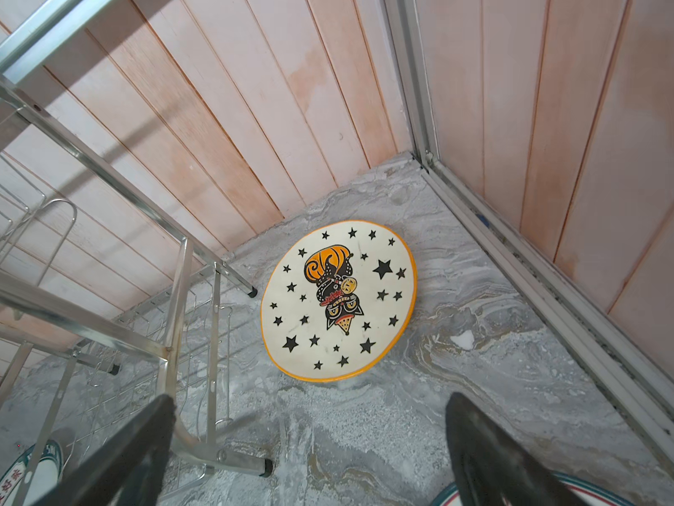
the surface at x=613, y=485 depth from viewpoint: 22.3 centimeters
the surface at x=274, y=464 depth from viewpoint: 31.4 centimeters
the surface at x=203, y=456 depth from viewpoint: 24.1 centimeters
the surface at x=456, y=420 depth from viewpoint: 9.3 centimeters
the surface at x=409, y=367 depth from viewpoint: 31.8 centimeters
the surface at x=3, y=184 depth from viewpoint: 38.8 centimeters
